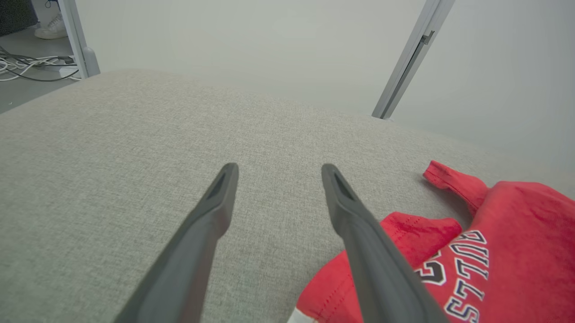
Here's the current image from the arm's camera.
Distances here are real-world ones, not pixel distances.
<question>From the spot at pixel (66, 122), how far is the spot at pixel (260, 169)? Don't use digits.</question>
<answer>two hundred twenty-five millimetres</answer>
<question>The spot at pixel (437, 167) or the spot at pixel (379, 260): which one is farther away from the camera?</question>
<answer>the spot at pixel (437, 167)</answer>
<question>What's farther from the viewpoint: the spot at pixel (503, 68) or the spot at pixel (260, 169)?</question>
<answer>the spot at pixel (503, 68)</answer>
<question>Tell me the distance between the spot at pixel (437, 167) and the spot at pixel (490, 117). Don't use digits.</question>
<answer>six hundred twenty-three millimetres</answer>
<question>distance from camera to the spot at pixel (66, 122)? Don't use digits.</question>
<answer>two hundred thirty-eight millimetres</answer>
